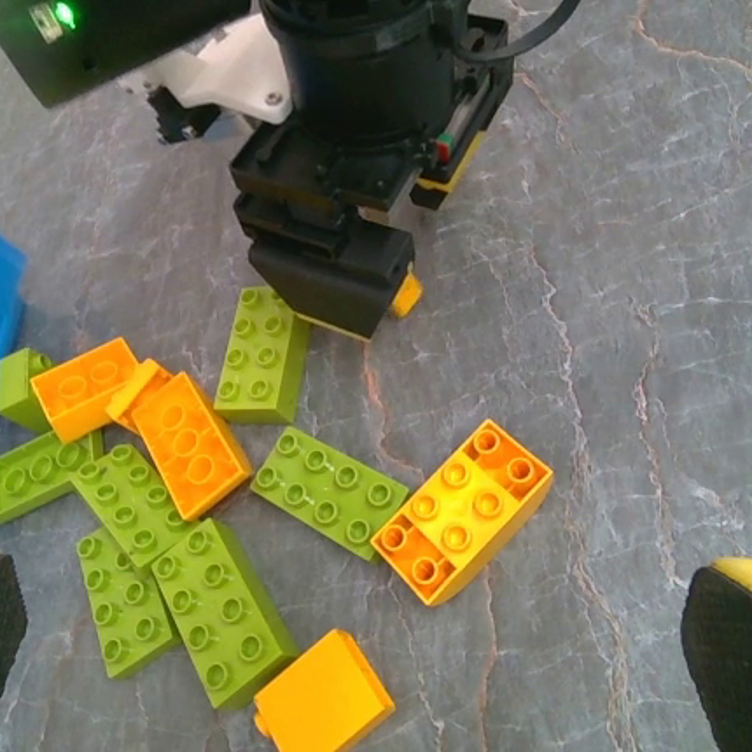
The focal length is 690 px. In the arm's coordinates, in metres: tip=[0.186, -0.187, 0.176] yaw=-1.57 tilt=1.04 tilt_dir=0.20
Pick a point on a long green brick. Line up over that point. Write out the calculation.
Long green brick: at (340, 497)
Going straight down, the gripper lands at: (526, 685)
Offset right in the image ≈ -0.063 m
Offset up in the image ≈ 0.069 m
Image right, in the arm's axes = (cos(yaw), sin(yaw)) = (cos(-1.57), sin(-1.57)) = (0.001, -1.000)
Image up, in the arm's axes = (-sin(yaw), cos(yaw)) = (1.000, 0.001)
Move = offset right × image right + offset up × image up = -0.063 × (0.001, -1.000) + 0.069 × (1.000, 0.001) = (0.069, 0.063) m
New position = tip + move = (0.186, -0.187) + (0.069, 0.063) = (0.255, -0.124) m
Length of the move = √(0.069² + 0.063²) = 0.093 m
Already lined up (within 0.02 m)? 0.093 ≥ 0.02, so no
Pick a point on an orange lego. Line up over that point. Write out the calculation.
Orange lego: at (490, 485)
Going straight down, the gripper lands at: (526, 685)
Offset right in the image ≈ -0.001 m
Offset up in the image ≈ 0.063 m
Image right, in the arm's axes = (cos(yaw), sin(yaw)) = (cos(-1.57), sin(-1.57)) = (0.001, -1.000)
Image up, in the arm's axes = (-sin(yaw), cos(yaw)) = (1.000, 0.001)
Move = offset right × image right + offset up × image up = -0.001 × (0.001, -1.000) + 0.063 × (1.000, 0.001) = (0.063, 0.001) m
New position = tip + move = (0.186, -0.187) + (0.063, 0.001) = (0.249, -0.186) m
Length of the move = √(0.063² + 0.001²) = 0.063 m
Already lined up (within 0.02 m)? 0.063 ≥ 0.02, so no
